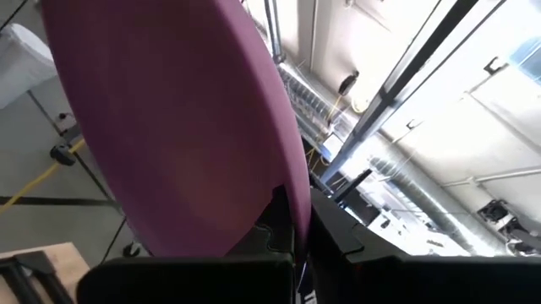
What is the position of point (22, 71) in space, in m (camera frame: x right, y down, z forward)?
(-2.028, -0.675, 2.196)

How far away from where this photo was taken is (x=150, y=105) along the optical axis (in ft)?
0.533

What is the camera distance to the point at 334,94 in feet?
13.343

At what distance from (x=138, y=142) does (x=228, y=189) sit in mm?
78

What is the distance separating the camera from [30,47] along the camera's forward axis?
2146mm

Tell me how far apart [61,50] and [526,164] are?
3.305 metres

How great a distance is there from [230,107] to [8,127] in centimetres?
297.3

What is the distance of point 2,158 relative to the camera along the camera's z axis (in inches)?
74.26

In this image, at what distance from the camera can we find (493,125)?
2393 mm

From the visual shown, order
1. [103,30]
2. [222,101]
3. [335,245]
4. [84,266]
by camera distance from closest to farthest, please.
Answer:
[335,245]
[222,101]
[103,30]
[84,266]

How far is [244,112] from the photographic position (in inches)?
4.48

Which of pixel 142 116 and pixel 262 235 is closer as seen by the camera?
pixel 262 235

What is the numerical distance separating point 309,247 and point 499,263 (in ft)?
0.185

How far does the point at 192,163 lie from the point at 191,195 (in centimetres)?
2.4

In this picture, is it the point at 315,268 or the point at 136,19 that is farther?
the point at 136,19

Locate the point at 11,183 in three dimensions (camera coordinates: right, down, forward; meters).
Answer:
(-1.716, 0.191, 1.780)

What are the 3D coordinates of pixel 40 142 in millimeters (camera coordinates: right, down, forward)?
(-2038, -109, 2380)

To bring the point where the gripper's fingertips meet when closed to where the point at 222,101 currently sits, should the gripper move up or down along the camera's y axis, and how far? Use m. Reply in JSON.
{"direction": "up", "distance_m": 0.043}

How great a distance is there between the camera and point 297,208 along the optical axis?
81mm

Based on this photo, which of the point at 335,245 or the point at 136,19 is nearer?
the point at 335,245

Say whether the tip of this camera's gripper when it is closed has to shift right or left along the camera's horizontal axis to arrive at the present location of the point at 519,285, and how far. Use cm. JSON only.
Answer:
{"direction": "right", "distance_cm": 2.3}

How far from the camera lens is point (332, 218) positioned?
0.078m

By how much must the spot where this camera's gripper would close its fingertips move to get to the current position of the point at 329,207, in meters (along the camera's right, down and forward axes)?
(0.008, -0.003, -0.024)

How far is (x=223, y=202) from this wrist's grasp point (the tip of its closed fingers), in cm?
5.8

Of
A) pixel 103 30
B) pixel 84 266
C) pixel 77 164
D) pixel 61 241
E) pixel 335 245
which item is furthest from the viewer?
pixel 77 164

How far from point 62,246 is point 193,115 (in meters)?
0.739

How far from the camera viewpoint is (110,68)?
0.530 feet
